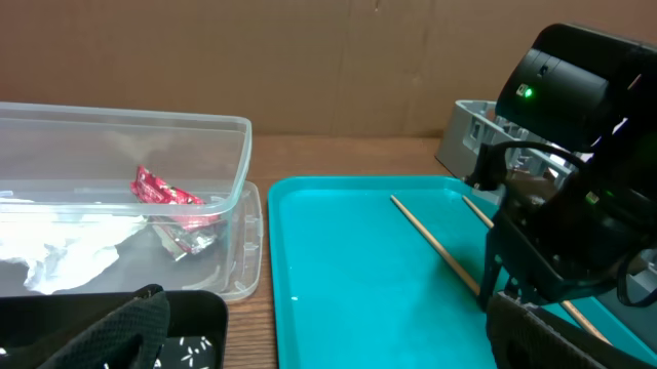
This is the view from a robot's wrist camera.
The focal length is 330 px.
Do you know how far the fingertips are from the red wrapper at (151, 190)? Measure in centimeters.
Answer: ~33.6 centimetres.
The teal tray at (377, 309): lateral and vertical shift needed to align the TCP? Measure in centimeters.
Answer: Right 4.2 centimetres, down 15.6 centimetres.
how far is the teal tray at (377, 309) in front of gripper along the direction its pointing
Measure in centimeters.
Answer: ~14.6 centimetres.
